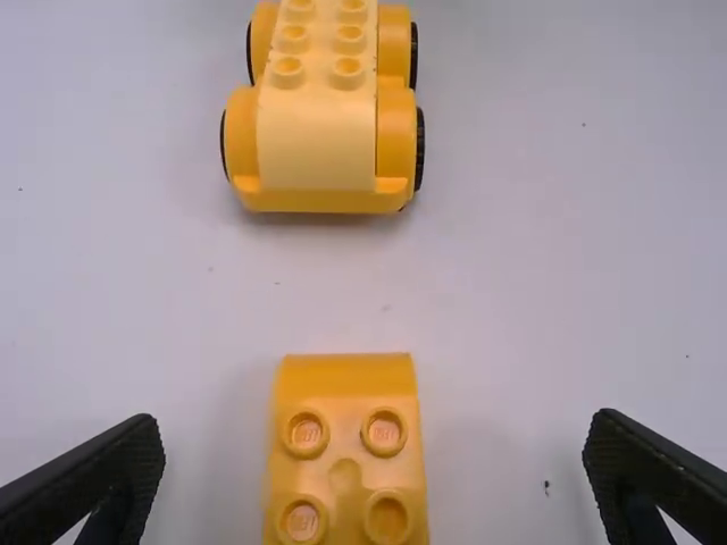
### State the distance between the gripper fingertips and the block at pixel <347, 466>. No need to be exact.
Around 0.01 meters

